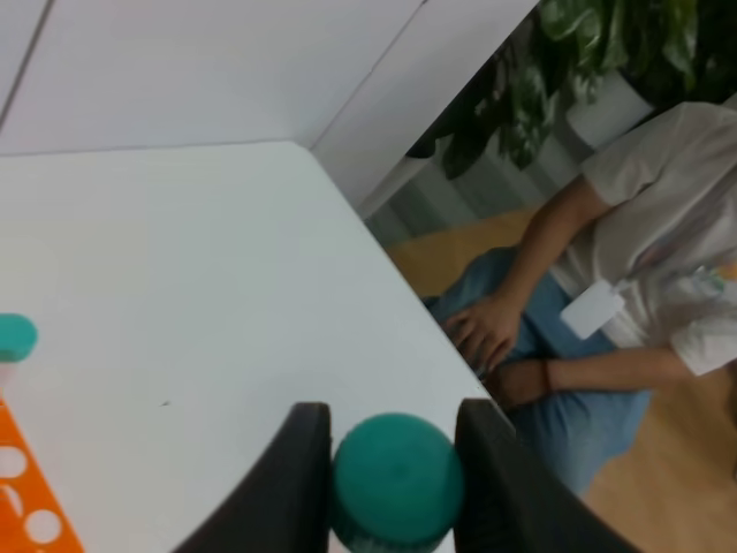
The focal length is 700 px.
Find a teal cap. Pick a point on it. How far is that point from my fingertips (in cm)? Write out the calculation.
Where the fingertips would meet: at (394, 451), depth: about 12.4 cm
Teal cap: at (397, 482), depth: about 10.2 cm
Ahead = object depth - fingertip depth = 10.2 - 12.4 = -2.2 cm
Right of the fingertips: about 0.0 cm
Down from the fingertips: about -0.1 cm
Straight-line distance = sqrt(ahead^2 + right^2 + down^2) = sqrt((-2.2)^2 + 0.0^2 + (-0.1)^2) = 2.2 cm
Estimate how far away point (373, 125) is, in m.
0.931
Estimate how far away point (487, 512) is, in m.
0.096
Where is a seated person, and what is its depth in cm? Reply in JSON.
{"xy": [600, 312], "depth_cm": 120.7}
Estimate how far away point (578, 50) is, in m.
1.210
